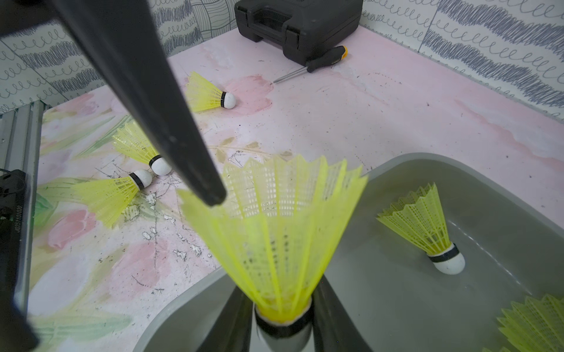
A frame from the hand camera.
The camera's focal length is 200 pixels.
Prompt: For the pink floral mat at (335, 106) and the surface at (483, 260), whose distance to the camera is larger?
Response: pink floral mat at (335, 106)

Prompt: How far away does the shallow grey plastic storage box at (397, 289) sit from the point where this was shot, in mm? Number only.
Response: 199

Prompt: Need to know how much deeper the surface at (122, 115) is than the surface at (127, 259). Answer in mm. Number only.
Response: 145

